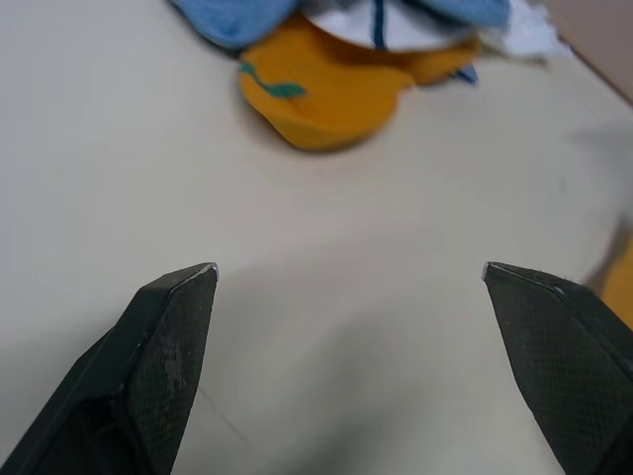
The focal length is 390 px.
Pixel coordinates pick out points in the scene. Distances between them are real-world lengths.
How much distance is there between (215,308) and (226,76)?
12.3 centimetres

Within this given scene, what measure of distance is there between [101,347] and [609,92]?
0.519m

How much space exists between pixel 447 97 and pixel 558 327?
229mm

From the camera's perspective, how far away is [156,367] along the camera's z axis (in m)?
0.064

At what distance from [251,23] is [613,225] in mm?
256

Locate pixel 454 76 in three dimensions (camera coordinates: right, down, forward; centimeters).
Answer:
(10.0, -11.6, 28.3)

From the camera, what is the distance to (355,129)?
188 mm

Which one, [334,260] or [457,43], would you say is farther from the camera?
[457,43]

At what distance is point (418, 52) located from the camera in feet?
0.778

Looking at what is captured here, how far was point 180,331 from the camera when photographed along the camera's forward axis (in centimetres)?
7.4

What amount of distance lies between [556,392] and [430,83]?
24.0cm

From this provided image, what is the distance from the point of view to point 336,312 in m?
0.140

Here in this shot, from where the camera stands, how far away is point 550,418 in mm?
74

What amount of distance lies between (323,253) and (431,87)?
0.571 ft

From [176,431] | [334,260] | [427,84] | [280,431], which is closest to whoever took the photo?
[176,431]

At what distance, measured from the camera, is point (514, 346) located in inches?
3.43

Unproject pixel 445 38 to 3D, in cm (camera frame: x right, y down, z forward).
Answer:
(7.8, -12.0, 23.6)

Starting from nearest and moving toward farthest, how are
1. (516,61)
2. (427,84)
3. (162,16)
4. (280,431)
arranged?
(280,431) < (162,16) < (427,84) < (516,61)

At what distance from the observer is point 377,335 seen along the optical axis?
0.459ft

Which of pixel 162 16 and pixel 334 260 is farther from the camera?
pixel 162 16

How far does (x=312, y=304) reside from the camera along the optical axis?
5.43 inches

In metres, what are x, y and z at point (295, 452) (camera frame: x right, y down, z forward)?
(-0.006, 0.062, 0.111)

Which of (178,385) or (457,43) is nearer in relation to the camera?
(178,385)
